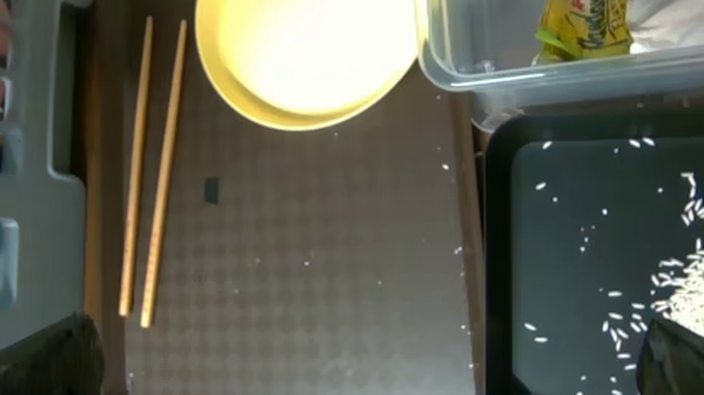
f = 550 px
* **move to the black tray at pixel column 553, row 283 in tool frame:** Right by 10.9 centimeters / down by 12.2 centimeters / forward by 18.8 centimeters
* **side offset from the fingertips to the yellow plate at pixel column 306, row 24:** Left by 4.3 centimeters
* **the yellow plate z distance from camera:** 39.1 centimeters
